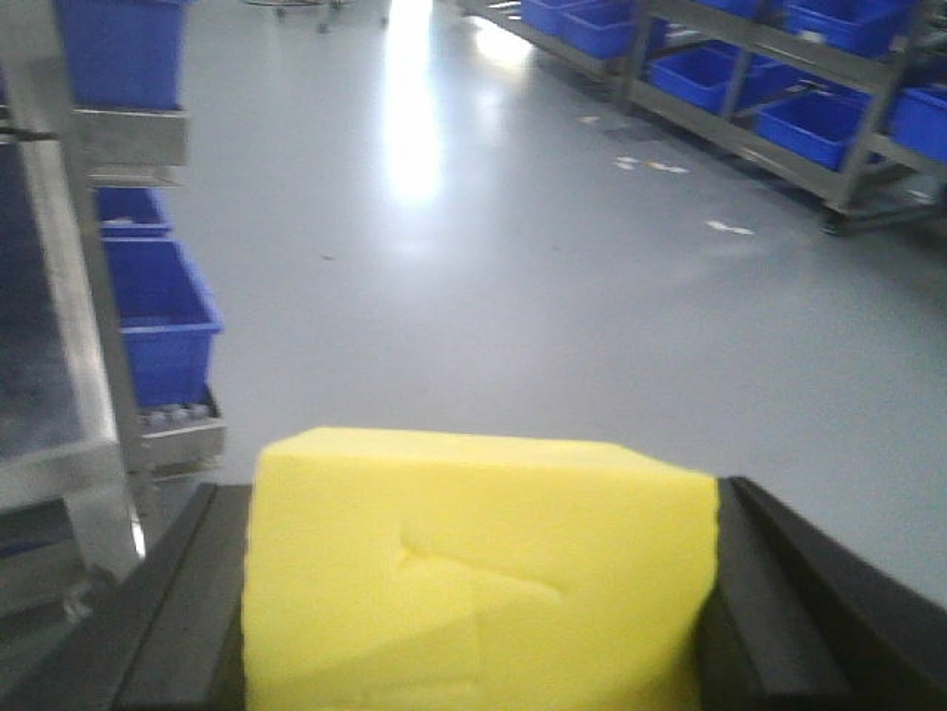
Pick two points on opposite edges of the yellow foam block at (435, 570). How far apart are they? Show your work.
Physical size ≈ 5.5 cm
Edges: (246, 570), (713, 570)
Size in pixels = 713 − 246 = 467 px
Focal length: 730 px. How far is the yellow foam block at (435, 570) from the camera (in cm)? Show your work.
Distance from the camera = focal length × physical size / size in pixels = 730 × 5.5 / 467 = 8.6 cm
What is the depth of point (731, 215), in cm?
268.3
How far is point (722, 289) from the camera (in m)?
2.24
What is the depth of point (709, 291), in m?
2.22
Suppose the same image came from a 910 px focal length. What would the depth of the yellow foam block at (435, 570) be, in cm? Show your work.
Distance from the camera = focal length × physical size / size in pixels = 910 × 5.5 / 467 = 10.7 cm
